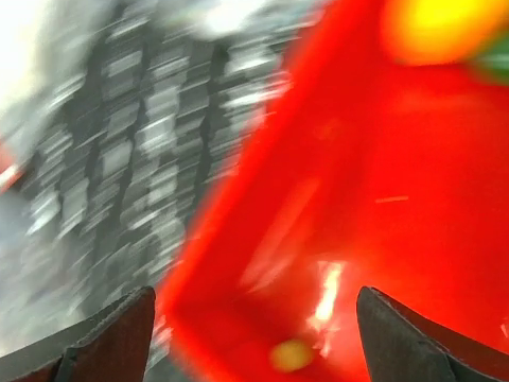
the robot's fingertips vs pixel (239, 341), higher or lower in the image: higher
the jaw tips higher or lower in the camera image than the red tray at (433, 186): lower
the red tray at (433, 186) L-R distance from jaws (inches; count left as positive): -5
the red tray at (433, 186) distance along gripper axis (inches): 5
